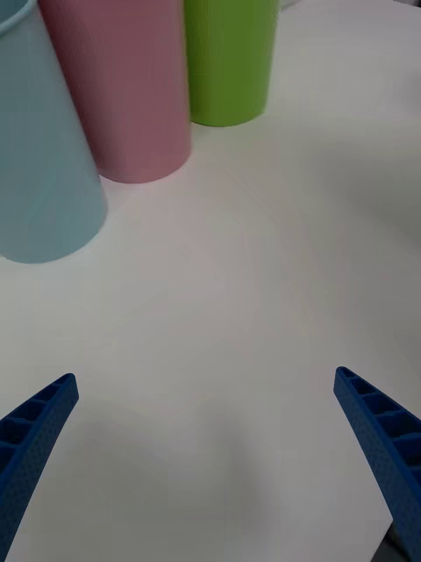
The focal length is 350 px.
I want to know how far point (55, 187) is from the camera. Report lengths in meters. 0.335 meters.
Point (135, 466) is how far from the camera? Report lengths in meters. 0.282 meters.
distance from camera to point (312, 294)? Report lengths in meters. 0.363 meters.
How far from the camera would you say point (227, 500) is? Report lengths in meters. 0.264 meters.
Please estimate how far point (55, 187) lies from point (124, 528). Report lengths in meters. 0.301 meters.
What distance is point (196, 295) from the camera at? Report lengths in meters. 0.369 meters.
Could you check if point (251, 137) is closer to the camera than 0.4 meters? Nope.
